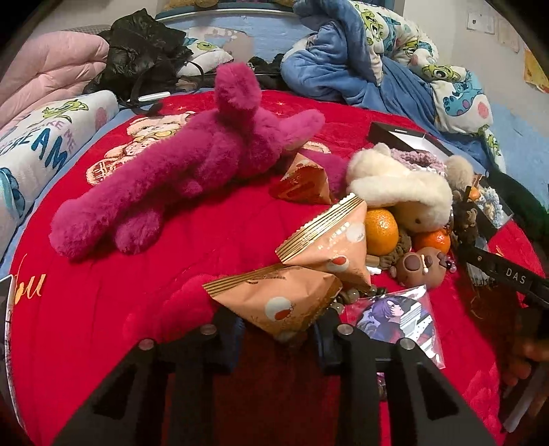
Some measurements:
### Depth to the red quilt at (103, 309), please. Answer in a sentence.
From where the picture was taken, the red quilt at (103, 309) is about 0.092 m away.

### Say which is more distant from the camera: the spot at (330, 334) or the spot at (231, 187). Answer in a sentence.
Checking the spot at (330, 334) against the spot at (231, 187), the farther from the camera turns out to be the spot at (231, 187).

### What's the camera's distance to the spot at (97, 237)? Answer in a sentence.
Seen from the camera, the spot at (97, 237) lies at a depth of 0.097 m.

